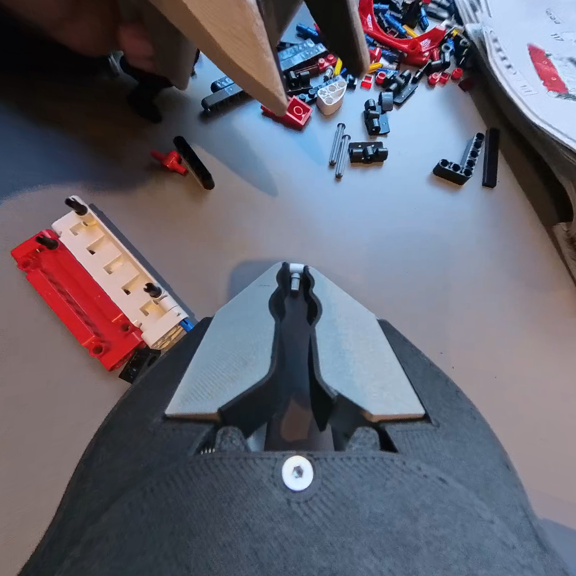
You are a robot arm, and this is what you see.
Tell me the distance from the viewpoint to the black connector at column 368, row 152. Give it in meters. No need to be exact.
about 0.17 meters
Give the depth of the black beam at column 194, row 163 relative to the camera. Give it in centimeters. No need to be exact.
about 17 centimeters
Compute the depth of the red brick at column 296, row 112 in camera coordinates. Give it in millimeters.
about 185 millimeters
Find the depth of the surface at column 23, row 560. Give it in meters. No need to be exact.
about 0.12 meters
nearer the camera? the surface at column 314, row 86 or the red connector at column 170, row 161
the red connector at column 170, row 161
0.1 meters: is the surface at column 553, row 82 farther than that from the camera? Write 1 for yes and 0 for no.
1
